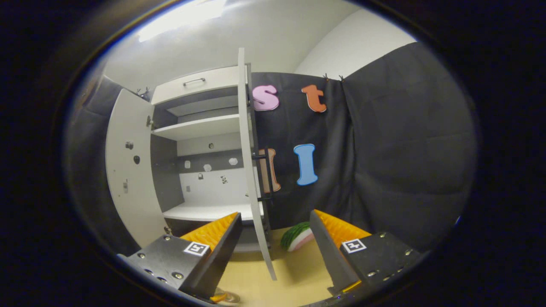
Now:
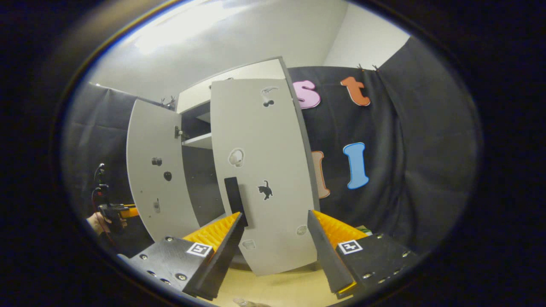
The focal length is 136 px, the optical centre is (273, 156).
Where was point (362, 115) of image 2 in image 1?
[316, 120]
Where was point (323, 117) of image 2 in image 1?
[278, 119]
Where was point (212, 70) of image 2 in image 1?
[189, 65]
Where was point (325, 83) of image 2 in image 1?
[287, 89]
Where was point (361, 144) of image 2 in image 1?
[312, 145]
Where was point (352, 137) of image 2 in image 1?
[304, 139]
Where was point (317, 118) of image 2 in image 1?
[273, 120]
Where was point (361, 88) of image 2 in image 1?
[319, 96]
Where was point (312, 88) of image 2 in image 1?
[274, 92]
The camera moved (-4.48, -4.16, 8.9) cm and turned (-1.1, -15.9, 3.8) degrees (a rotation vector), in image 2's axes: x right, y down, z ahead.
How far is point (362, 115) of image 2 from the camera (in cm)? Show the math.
In image 1: (316, 120)
Lens distortion: too large to triangulate
Depth ~ 72.6 cm
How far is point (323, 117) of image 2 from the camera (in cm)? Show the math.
In image 1: (278, 119)
Lens distortion: too large to triangulate
Depth ~ 76.2 cm
